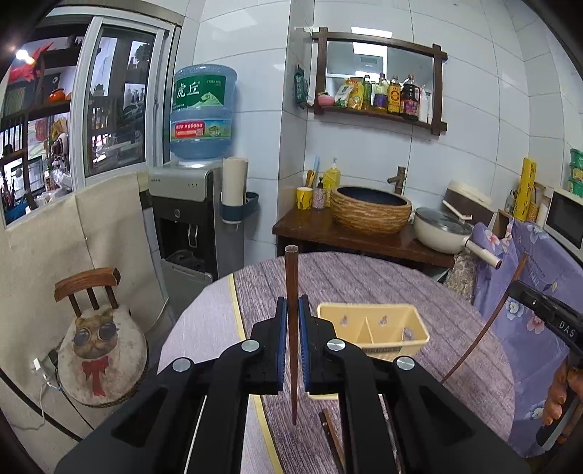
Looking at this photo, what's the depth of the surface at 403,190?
~1.122 meters
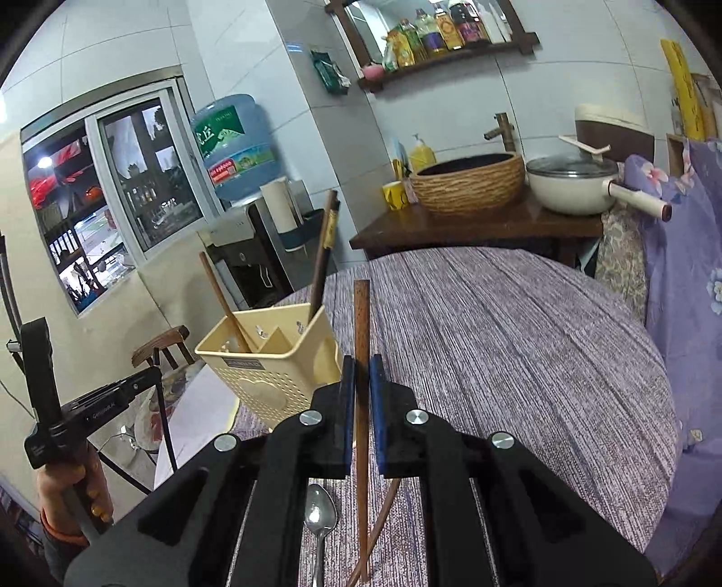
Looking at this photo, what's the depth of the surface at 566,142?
~0.494 meters
